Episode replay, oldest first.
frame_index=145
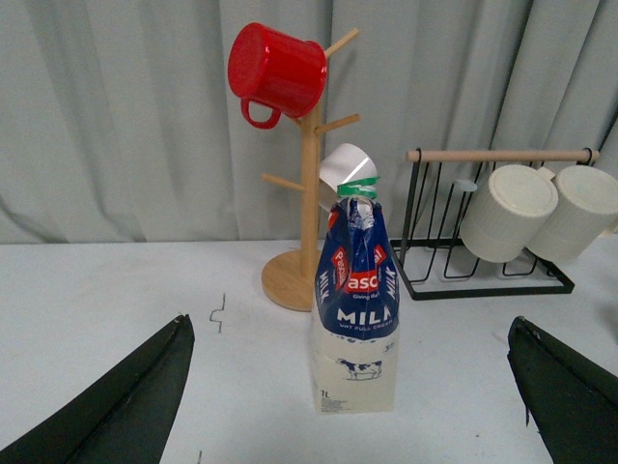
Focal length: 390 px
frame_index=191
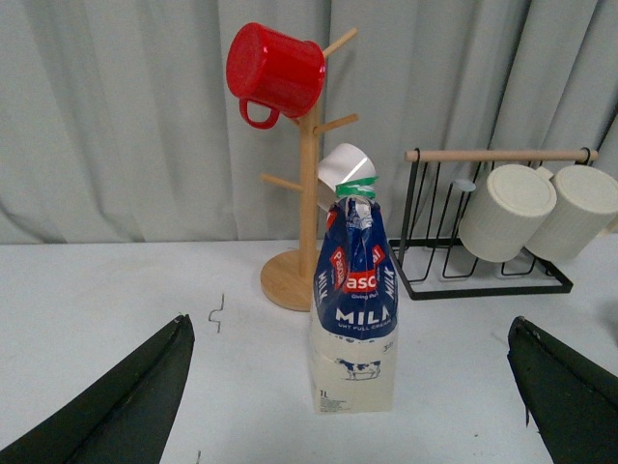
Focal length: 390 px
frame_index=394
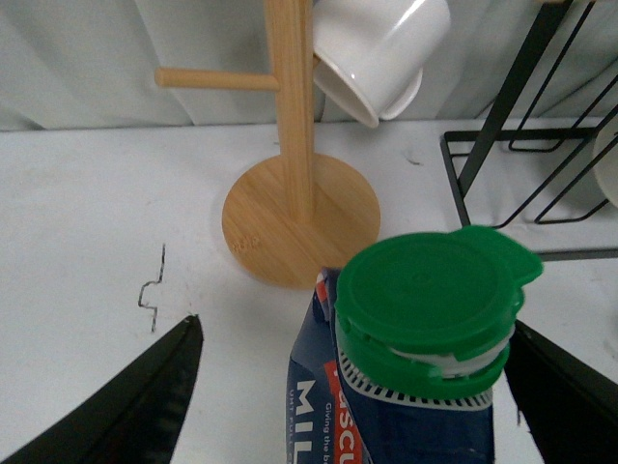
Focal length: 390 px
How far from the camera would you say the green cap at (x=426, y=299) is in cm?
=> Roughly 6.2 centimetres
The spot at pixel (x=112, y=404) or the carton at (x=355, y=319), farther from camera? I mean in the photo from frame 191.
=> The carton at (x=355, y=319)
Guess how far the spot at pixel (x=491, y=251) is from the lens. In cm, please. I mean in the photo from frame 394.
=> Roughly 6.7 centimetres
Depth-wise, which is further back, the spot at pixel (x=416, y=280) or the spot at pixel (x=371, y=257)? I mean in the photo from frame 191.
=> The spot at pixel (x=416, y=280)
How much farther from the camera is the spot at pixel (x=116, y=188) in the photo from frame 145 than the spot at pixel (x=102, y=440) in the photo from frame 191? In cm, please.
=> 48.1 centimetres
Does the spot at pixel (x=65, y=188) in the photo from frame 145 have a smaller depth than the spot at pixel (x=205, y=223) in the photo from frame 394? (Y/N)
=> N
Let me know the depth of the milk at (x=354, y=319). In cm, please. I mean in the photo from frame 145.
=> Roughly 27.8 centimetres
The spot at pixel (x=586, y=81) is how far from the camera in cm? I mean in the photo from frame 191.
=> Roughly 48.2 centimetres
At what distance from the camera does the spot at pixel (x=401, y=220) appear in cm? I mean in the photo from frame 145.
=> Roughly 60.4 centimetres
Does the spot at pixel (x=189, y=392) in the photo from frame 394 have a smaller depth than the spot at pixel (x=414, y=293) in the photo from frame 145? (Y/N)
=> Y
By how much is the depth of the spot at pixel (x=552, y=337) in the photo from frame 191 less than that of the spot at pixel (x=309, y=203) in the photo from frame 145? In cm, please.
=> 36.6 centimetres
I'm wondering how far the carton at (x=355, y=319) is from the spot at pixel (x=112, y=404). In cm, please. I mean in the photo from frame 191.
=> Roughly 22.2 centimetres
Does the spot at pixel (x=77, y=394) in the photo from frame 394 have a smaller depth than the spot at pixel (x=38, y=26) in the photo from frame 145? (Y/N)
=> Y
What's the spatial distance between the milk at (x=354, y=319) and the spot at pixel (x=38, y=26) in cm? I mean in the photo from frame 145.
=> Roughly 46.0 centimetres
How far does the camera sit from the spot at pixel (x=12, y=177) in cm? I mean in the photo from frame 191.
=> Roughly 52.8 centimetres
